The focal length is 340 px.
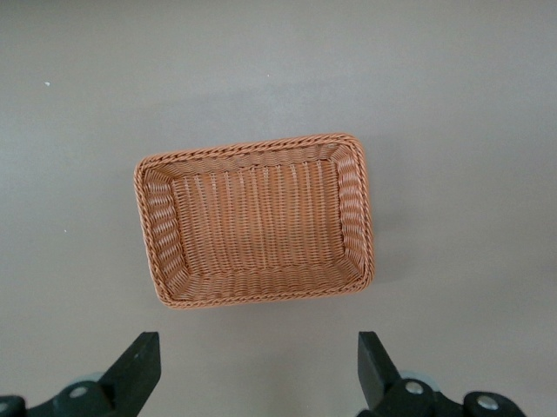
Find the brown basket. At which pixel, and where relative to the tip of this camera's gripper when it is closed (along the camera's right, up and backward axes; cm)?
[251,147], offset (-3.2, 15.7, -32.7)

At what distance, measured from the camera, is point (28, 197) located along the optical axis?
571mm

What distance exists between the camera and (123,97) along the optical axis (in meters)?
0.540

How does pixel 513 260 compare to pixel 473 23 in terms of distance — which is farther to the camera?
pixel 513 260

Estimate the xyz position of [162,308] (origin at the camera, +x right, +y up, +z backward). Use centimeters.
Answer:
(-21.1, -17.1, -59.5)

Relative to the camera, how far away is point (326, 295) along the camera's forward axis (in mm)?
522

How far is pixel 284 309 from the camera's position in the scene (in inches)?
23.12

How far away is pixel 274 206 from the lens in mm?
558

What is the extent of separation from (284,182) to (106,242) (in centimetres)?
32.4

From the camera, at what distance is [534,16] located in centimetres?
50.2

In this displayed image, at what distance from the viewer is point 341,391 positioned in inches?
23.94

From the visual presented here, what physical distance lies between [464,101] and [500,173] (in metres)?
0.131

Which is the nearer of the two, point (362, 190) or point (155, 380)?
point (155, 380)

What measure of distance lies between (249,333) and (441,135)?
1.518 feet

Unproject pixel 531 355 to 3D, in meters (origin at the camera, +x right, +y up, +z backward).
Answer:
(0.439, -0.252, -0.587)

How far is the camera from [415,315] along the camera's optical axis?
0.583 metres

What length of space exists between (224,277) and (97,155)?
293 mm
